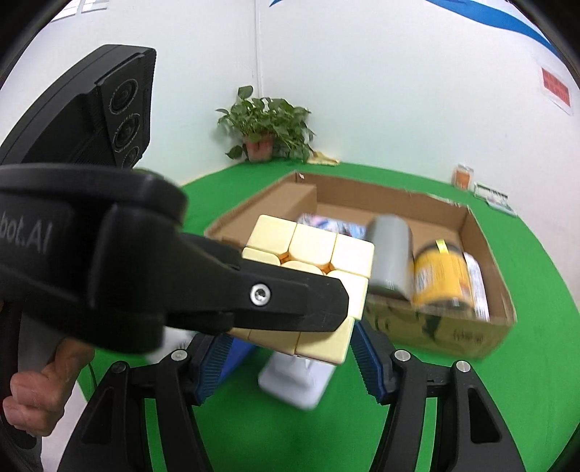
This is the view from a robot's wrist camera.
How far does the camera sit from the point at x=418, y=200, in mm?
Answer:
412 mm.
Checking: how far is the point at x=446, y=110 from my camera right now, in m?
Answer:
0.627 m.
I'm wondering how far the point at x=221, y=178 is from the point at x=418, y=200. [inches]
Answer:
29.6 in.
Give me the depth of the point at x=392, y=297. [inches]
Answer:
8.1 in.
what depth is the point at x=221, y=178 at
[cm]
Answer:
86.9 cm.
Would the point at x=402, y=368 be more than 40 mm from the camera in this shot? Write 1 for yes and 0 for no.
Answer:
1
